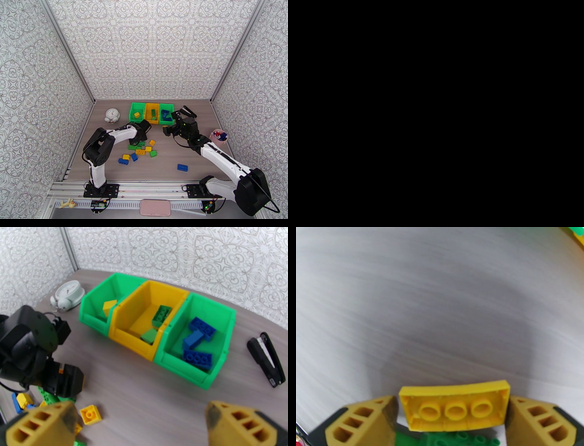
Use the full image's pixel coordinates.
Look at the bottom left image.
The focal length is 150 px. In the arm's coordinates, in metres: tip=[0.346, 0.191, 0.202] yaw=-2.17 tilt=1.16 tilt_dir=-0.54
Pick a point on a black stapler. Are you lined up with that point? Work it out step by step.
Black stapler: at (268, 358)
Spot straight below the gripper: (157, 429)
Offset right in the image: about 0.279 m
Offset up in the image: about 0.104 m
Image right, in the arm's axes = (cos(yaw), sin(yaw)) = (cos(-2.17), sin(-2.17)) = (-0.564, -0.826)
Image up, in the arm's axes = (-sin(yaw), cos(yaw)) = (0.826, -0.564)
Move = offset right * image right + offset up * image up = 0.279 * (-0.564, -0.826) + 0.104 * (0.826, -0.564) = (-0.071, -0.289) m
Goal = tip + move = (0.346, 0.191) + (-0.071, -0.289) = (0.275, -0.098) m
Length of the move = sqrt((-0.071)^2 + (-0.289)^2) = 0.298 m
Lined up (within 0.02 m)? 0.298 >= 0.02, so no
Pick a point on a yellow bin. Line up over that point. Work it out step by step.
Yellow bin: at (124, 333)
Spot straight below the gripper: (157, 429)
Offset right in the image: about -0.060 m
Offset up in the image: about 0.191 m
Image right, in the arm's axes = (cos(yaw), sin(yaw)) = (cos(-2.17), sin(-2.17)) = (-0.564, -0.826)
Image up, in the arm's axes = (-sin(yaw), cos(yaw)) = (0.826, -0.564)
Move = offset right * image right + offset up * image up = -0.060 * (-0.564, -0.826) + 0.191 * (0.826, -0.564) = (0.192, -0.058) m
Goal = tip + move = (0.346, 0.191) + (0.192, -0.058) = (0.538, 0.133) m
Length of the move = sqrt(0.192^2 + (-0.058)^2) = 0.201 m
Lined up before the move (within 0.02 m)? 0.201 >= 0.02, so no
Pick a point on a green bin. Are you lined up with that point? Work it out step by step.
Green bin: at (89, 305)
Spot straight below the gripper: (157, 429)
Offset right in the image: about -0.167 m
Offset up in the image: about 0.300 m
Image right, in the arm's axes = (cos(yaw), sin(yaw)) = (cos(-2.17), sin(-2.17)) = (-0.564, -0.826)
Image up, in the arm's axes = (-sin(yaw), cos(yaw)) = (0.826, -0.564)
Move = offset right * image right + offset up * image up = -0.167 * (-0.564, -0.826) + 0.300 * (0.826, -0.564) = (0.342, -0.031) m
Goal = tip + move = (0.346, 0.191) + (0.342, -0.031) = (0.688, 0.160) m
Length of the move = sqrt(0.342^2 + (-0.031)^2) = 0.343 m
Lined up (within 0.02 m)? 0.343 >= 0.02, so no
